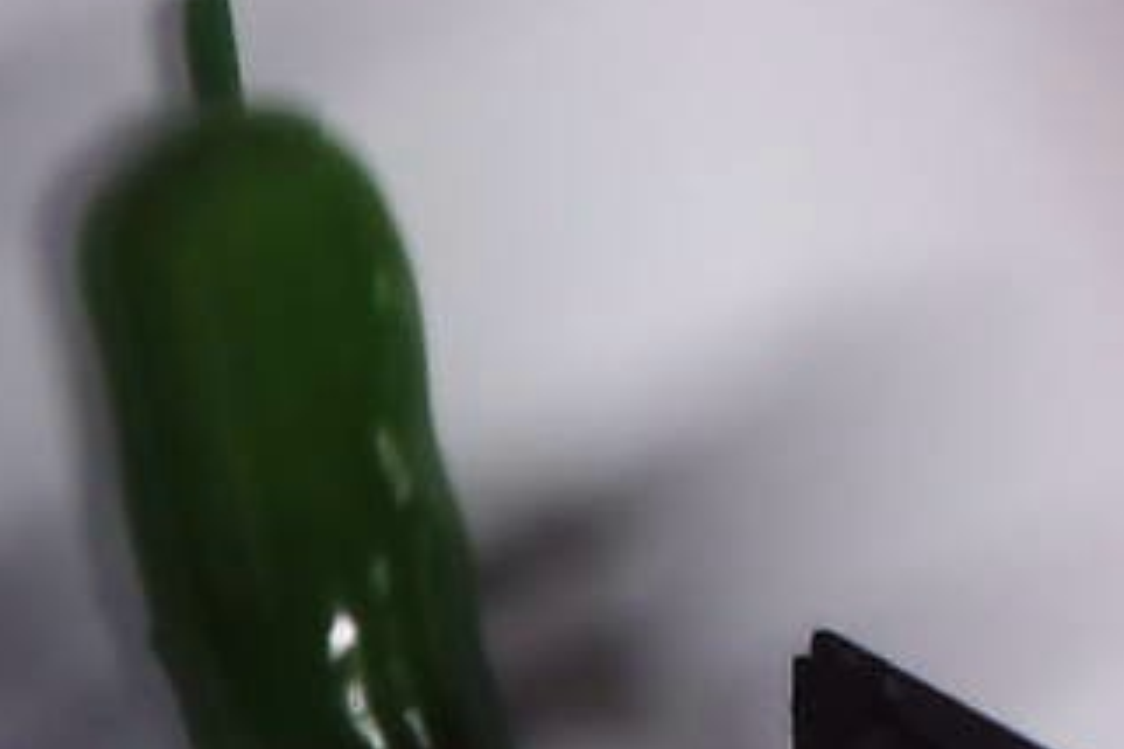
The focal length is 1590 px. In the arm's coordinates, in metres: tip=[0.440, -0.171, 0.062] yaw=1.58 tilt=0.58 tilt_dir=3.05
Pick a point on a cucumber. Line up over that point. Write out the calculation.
Cucumber: pixel (316, 649)
Where the gripper would land: (327, 697)
Offset right in the image ≈ -0.001 m
Offset up in the image ≈ 0.004 m
Image right, in the arm's axes = (cos(yaw), sin(yaw)) = (cos(1.58), sin(1.58)) = (-0.009, 1.000)
Image up, in the arm's axes = (-sin(yaw), cos(yaw)) = (-1.000, -0.009)
Move = offset right × image right + offset up × image up = -0.001 × (-0.009, 1.000) + 0.004 × (-1.000, -0.009) = (-0.004, -0.001) m
New position = tip + move = (0.440, -0.171) + (-0.004, -0.001) = (0.436, -0.172) m
Distance to move = √((-0.004)² + (-0.001)²) = 0.004 m
Lined up before moving (within 0.02 m)? 0.004 < 0.02, so yes
